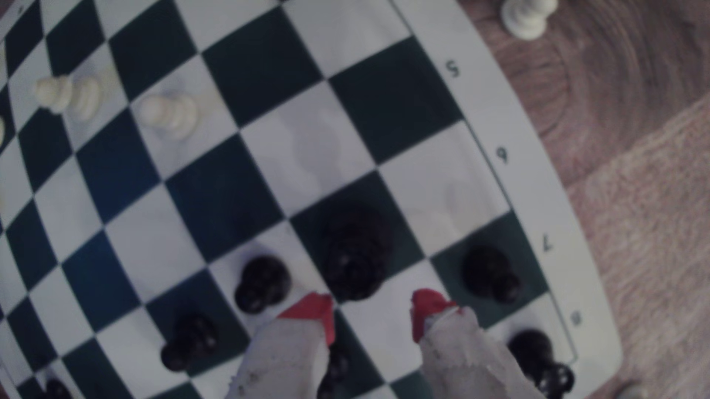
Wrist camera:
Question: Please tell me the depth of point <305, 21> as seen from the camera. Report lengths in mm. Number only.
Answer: 161

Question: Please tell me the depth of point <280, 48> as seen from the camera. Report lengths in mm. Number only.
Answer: 161

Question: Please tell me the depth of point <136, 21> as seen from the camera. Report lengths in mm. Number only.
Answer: 159

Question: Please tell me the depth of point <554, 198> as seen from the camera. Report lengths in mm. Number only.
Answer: 166

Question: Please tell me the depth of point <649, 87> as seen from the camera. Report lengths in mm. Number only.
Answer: 165

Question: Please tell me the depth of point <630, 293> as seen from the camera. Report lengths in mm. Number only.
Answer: 170

